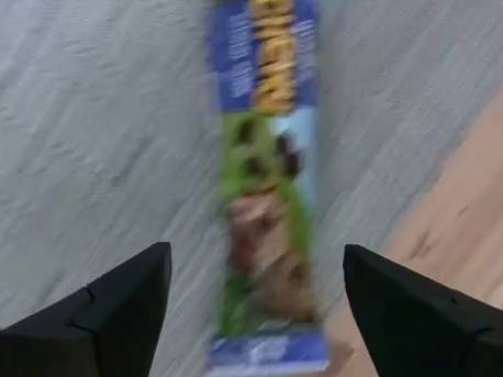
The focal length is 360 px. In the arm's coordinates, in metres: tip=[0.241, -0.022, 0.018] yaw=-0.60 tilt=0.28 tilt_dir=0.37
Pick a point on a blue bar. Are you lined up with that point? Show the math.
Blue bar: pixel (267, 187)
Going straight down, the gripper lands at: (262, 261)
Error right in the picture ≈ 0.001 m
Error up in the picture ≈ 0.024 m
Picture right, in the arm's axes = (cos(yaw), sin(yaw)) = (cos(-0.60), sin(-0.60)) = (0.825, -0.565)
Picture up, in the arm's axes = (-sin(yaw), cos(yaw)) = (0.565, 0.825)
Move = error right × picture right + error up × picture up = 0.001 × (0.825, -0.565) + 0.024 × (0.565, 0.825) = (0.014, 0.019) m
Goal = tip + move = (0.241, -0.022) + (0.014, 0.019) = (0.255, -0.003) m
Distance to move = √(0.014² + 0.019²) = 0.024 m
Lined up (within 0.02 m)? 0.024 ≥ 0.02, so no
